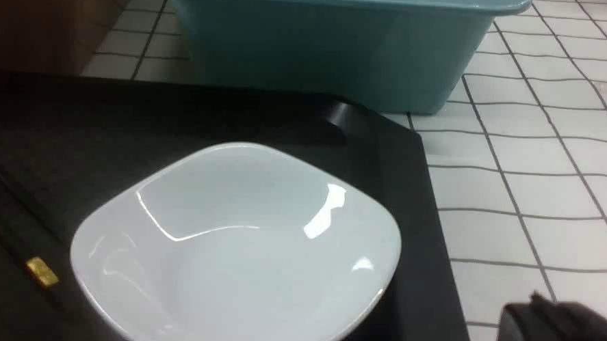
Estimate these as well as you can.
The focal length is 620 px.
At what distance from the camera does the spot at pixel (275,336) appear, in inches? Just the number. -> 10.2
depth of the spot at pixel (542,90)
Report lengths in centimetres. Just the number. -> 46.3
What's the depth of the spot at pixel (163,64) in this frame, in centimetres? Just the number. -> 46.2
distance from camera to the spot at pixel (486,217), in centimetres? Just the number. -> 34.5
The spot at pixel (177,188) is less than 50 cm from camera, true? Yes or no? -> yes
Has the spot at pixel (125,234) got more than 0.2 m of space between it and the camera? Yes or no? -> yes
